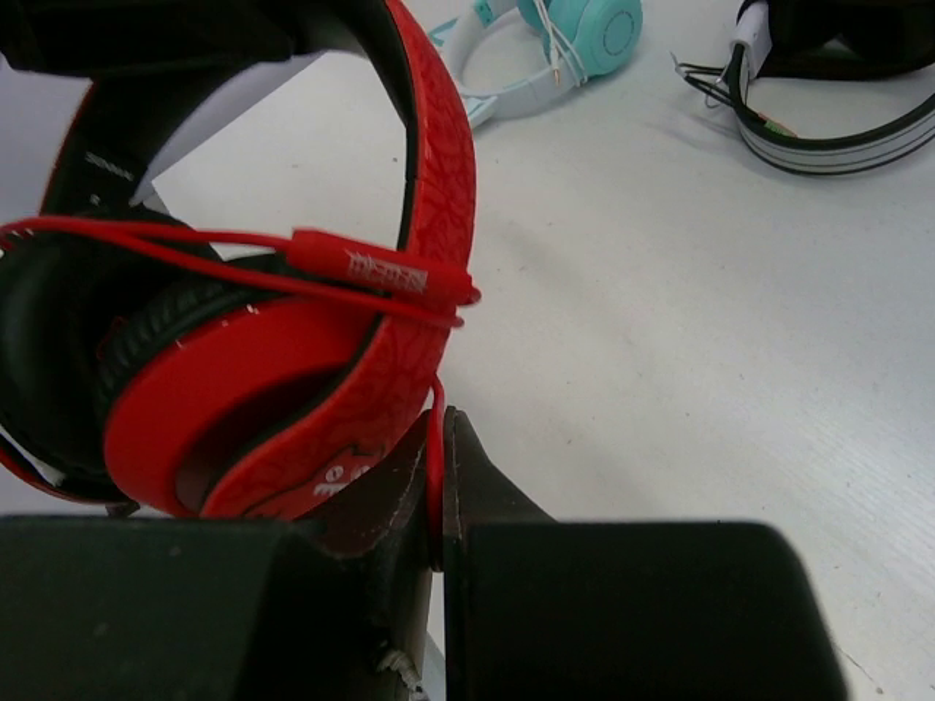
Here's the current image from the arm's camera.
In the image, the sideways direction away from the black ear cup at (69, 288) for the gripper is right.
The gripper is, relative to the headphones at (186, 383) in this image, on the right.
